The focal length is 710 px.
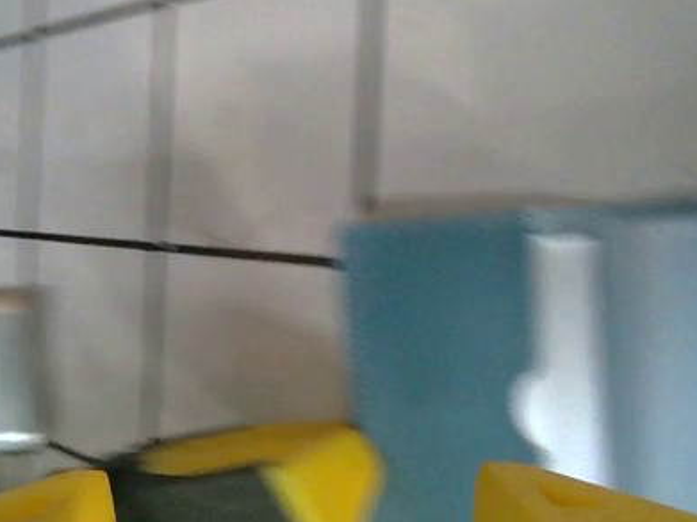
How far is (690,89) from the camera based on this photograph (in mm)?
171

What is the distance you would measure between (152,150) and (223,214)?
1.93 inches

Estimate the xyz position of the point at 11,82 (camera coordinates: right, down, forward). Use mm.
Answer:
(-174, -92, 344)

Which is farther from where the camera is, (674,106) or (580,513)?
(674,106)

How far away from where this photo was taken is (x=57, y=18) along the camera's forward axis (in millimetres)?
320

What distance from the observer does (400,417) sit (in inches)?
8.31

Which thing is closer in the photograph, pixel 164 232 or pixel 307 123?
pixel 307 123

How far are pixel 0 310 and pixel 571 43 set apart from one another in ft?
0.522

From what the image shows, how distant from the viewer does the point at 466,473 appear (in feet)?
0.657

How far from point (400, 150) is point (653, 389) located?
9.4 centimetres

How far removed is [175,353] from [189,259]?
0.039m

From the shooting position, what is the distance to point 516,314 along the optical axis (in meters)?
0.193

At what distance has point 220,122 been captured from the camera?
260 mm

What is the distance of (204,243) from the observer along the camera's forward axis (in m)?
0.265

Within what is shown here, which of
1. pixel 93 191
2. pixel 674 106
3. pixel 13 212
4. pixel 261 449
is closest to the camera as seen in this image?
pixel 674 106

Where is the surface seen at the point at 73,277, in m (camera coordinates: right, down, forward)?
(-0.127, 0.007, 0.315)

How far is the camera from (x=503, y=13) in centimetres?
19.6

